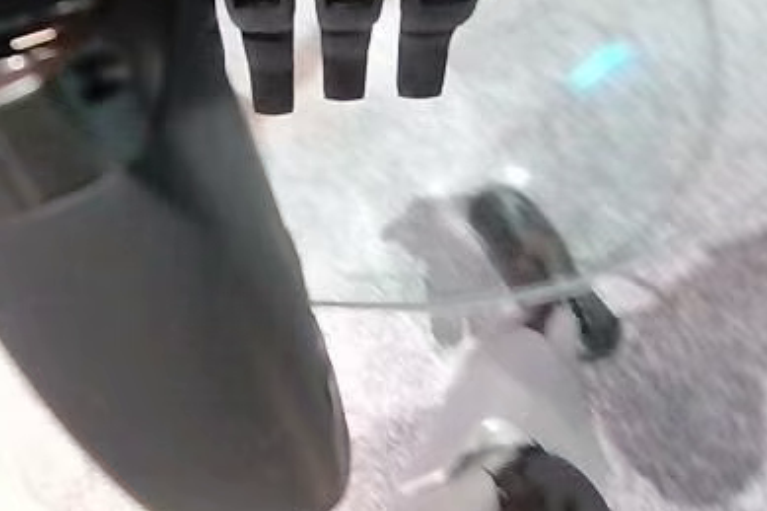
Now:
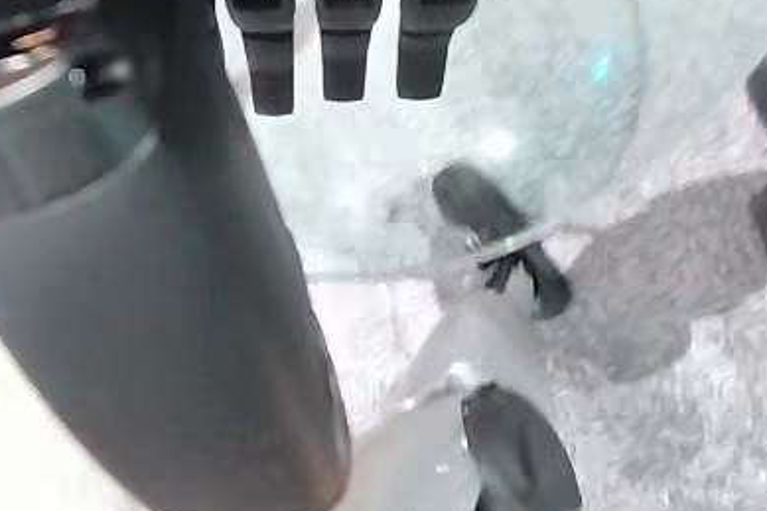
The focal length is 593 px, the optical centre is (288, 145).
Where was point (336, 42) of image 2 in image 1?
on the gripper
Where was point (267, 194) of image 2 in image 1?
on the gripper
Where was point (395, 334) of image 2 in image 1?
[415, 369]
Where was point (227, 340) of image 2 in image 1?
on the gripper
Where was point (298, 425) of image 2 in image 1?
on the gripper
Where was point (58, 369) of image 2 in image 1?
on the gripper
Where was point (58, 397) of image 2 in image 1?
on the gripper
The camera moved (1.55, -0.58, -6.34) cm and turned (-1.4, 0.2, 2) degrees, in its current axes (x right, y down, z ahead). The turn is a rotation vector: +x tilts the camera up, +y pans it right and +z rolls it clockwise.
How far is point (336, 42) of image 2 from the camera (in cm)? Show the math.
Same point in image 1: it moves with the camera, so can't triangulate
Depth ≈ 15.7 cm
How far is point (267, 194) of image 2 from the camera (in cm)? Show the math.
Same point in image 1: it moves with the camera, so can't triangulate
Depth ≈ 6.7 cm
